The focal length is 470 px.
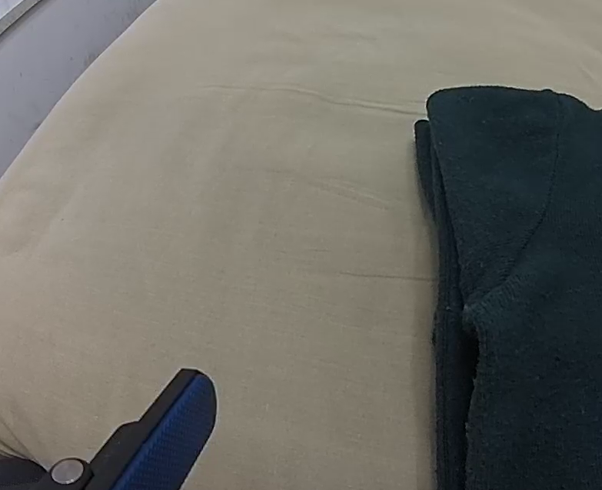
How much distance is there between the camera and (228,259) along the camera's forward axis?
239 mm

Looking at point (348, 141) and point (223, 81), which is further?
point (223, 81)

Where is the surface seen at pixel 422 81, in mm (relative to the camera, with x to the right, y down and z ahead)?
(84, -118, 316)

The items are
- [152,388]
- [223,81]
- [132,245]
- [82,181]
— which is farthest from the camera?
[223,81]

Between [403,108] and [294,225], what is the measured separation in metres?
0.12

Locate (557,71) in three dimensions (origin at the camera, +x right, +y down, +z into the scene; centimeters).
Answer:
(19.5, -13.7, 30.9)

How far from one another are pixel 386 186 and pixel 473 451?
155 mm

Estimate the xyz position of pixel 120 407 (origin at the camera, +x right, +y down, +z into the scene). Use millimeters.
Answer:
(-86, 73, 196)

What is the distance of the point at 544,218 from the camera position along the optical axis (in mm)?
189

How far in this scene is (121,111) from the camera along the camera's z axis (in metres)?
0.35

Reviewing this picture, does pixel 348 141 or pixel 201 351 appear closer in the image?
pixel 201 351

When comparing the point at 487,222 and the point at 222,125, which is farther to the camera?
the point at 222,125

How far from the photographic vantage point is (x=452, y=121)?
23.1cm

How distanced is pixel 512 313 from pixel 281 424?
0.330 feet

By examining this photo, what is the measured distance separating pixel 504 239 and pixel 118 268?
19.7 cm

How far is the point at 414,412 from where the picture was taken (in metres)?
0.17

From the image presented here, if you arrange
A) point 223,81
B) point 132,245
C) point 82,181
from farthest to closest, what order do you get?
point 223,81 > point 82,181 > point 132,245

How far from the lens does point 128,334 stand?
0.720ft

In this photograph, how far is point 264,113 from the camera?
0.32m

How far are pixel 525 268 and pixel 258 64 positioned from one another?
276 mm

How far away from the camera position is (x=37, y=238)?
0.27 metres

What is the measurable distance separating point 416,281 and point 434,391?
0.06 metres

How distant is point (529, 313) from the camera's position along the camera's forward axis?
6.32 inches
